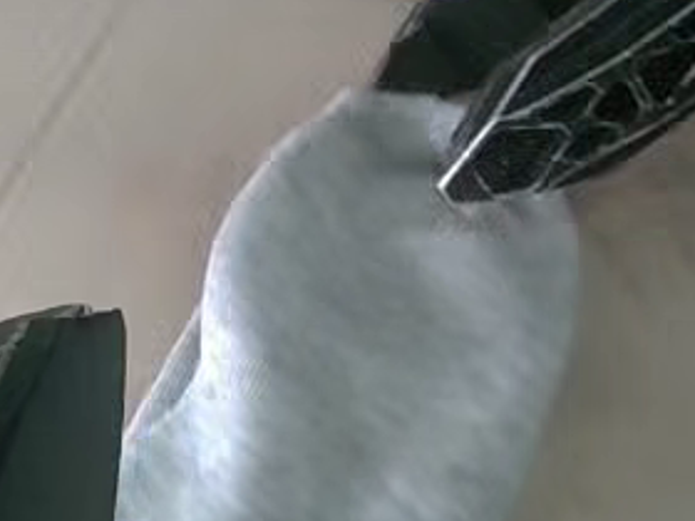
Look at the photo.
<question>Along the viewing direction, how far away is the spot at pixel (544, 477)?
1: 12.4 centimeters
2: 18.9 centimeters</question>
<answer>2</answer>
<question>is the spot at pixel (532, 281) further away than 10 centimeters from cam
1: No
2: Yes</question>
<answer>2</answer>
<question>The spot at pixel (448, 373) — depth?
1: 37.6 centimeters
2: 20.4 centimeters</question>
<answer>2</answer>
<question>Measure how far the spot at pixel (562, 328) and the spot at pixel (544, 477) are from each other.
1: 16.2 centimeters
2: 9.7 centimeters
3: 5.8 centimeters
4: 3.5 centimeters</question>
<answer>4</answer>
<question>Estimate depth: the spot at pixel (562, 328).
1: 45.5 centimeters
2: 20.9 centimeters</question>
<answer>2</answer>
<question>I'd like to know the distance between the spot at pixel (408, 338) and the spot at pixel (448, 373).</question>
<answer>1.1 centimeters</answer>
